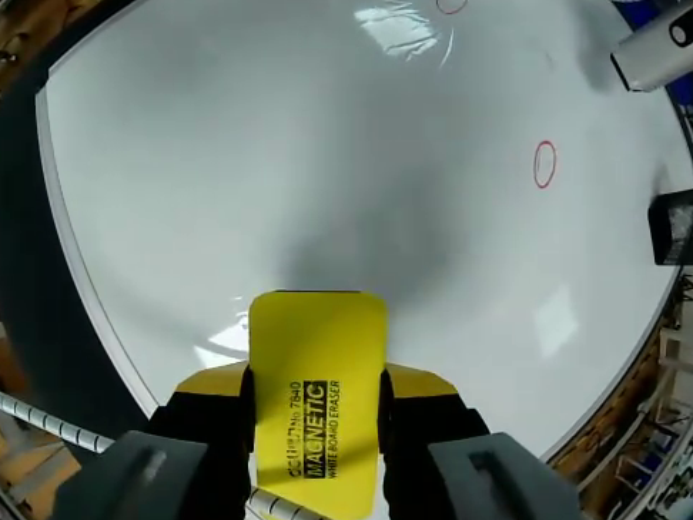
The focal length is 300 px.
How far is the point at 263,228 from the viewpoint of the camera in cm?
16.9

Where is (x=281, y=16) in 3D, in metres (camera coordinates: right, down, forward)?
(-0.043, -0.179, 0.164)

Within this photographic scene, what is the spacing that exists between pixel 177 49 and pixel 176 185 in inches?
4.42

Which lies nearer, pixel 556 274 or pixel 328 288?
pixel 328 288

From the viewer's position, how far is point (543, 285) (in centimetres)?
19.3

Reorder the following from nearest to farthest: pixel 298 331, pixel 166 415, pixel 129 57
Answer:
pixel 166 415 < pixel 298 331 < pixel 129 57

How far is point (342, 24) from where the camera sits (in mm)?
170

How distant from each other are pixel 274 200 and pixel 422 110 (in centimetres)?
11.4

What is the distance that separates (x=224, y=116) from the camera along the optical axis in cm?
16.3

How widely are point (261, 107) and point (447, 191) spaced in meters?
0.129

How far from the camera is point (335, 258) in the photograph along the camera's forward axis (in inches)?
6.85

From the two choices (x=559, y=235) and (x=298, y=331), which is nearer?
(x=298, y=331)

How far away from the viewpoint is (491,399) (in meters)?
0.191

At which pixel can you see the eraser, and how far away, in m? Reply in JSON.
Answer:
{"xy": [314, 388], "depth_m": 0.092}

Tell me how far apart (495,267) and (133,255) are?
240mm

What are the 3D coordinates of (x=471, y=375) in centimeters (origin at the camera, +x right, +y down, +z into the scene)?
(8.8, 8.1, 18.7)

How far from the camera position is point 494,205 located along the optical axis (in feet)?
0.609

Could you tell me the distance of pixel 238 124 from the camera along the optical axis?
6.48 inches
